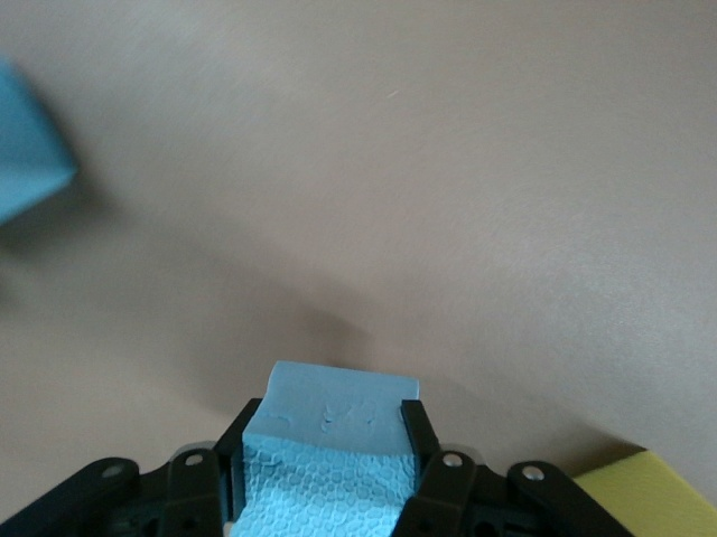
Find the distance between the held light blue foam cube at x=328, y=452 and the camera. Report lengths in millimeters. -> The depth is 124 mm.
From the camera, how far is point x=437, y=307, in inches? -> 8.6 in.
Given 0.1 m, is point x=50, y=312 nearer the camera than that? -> no
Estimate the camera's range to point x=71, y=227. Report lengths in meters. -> That's 0.216 m.
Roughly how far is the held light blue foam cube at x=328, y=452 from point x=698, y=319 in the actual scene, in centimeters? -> Around 20.3 cm, point to point.
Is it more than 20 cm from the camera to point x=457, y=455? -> no
